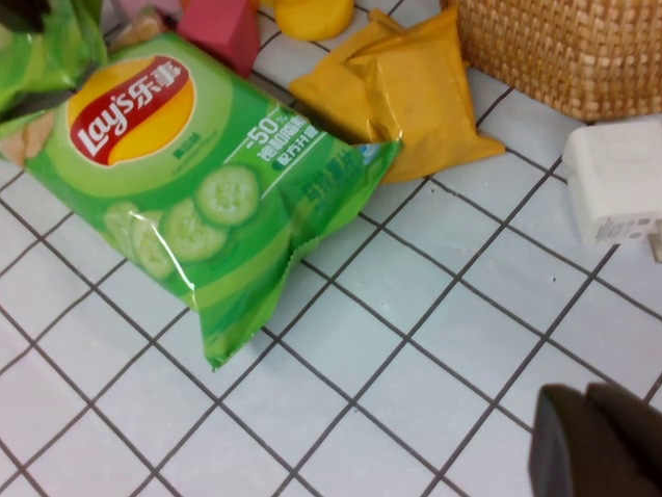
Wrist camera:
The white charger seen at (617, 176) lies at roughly 297 mm from the camera.
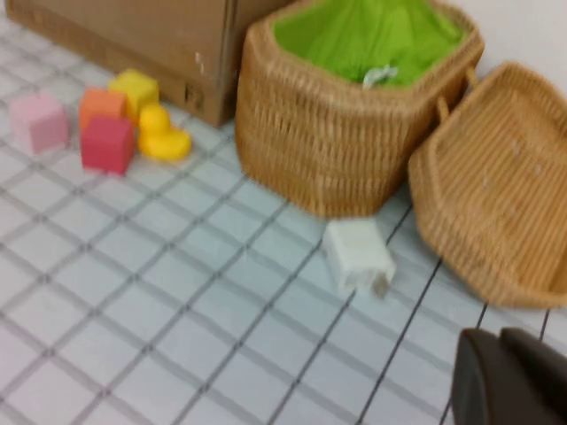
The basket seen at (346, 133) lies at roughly 437 mm from the camera.
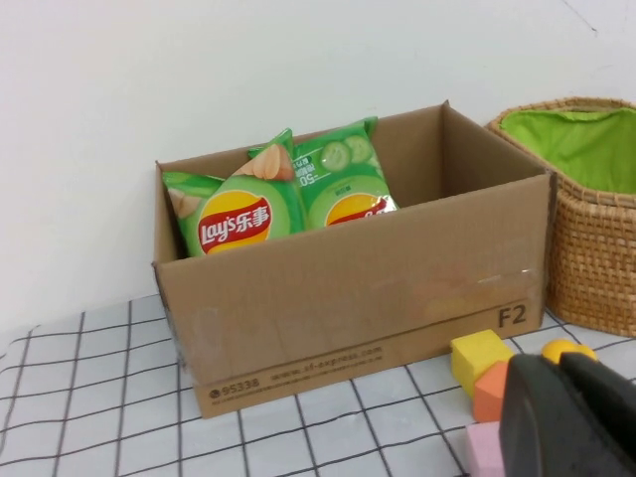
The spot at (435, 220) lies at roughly 452 mm from the camera.
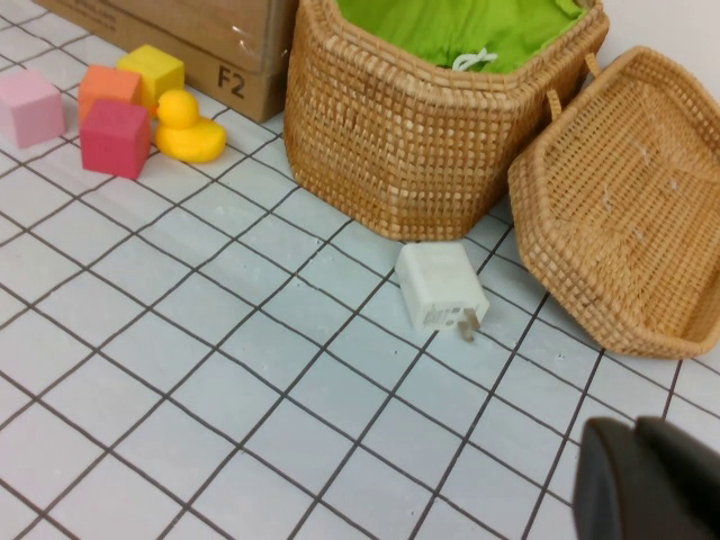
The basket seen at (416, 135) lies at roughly 430 mm from the camera.
